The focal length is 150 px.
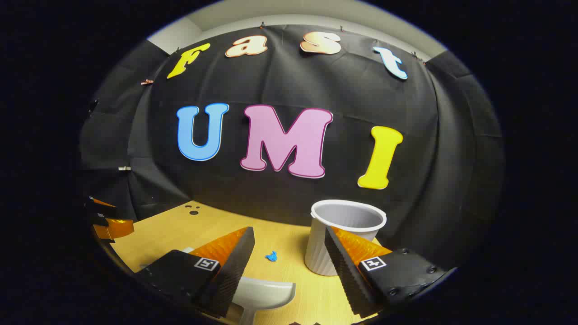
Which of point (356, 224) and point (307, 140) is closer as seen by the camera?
point (356, 224)

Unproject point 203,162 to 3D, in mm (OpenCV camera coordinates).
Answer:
(-431, -19, 633)

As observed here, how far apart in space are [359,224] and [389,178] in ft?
0.993

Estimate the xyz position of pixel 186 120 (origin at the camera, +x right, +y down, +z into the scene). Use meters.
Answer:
(-0.517, -0.259, 0.550)

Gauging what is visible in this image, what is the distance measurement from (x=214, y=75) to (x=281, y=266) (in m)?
1.021

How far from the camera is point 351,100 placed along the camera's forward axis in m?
0.527

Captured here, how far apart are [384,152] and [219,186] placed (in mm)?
799

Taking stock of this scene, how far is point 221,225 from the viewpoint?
0.569 metres

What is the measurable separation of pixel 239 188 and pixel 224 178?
3.58 inches

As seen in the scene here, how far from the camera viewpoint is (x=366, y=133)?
541mm

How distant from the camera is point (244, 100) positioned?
0.571 m

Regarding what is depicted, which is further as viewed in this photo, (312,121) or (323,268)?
(312,121)

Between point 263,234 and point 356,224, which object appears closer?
point 356,224

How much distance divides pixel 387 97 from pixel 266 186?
2.478 ft

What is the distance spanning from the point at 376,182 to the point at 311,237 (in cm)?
41.7

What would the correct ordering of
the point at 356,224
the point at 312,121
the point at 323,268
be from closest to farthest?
the point at 323,268
the point at 356,224
the point at 312,121

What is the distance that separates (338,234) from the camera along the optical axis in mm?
122

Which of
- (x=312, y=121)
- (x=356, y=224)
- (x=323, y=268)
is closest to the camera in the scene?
(x=323, y=268)

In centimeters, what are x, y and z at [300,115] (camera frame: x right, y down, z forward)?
(4.3, -23.4, 55.9)

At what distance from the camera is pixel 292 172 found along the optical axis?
604 millimetres

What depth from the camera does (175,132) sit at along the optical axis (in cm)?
56.2

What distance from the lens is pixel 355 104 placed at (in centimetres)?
52.8

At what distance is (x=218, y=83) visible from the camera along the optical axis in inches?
21.79
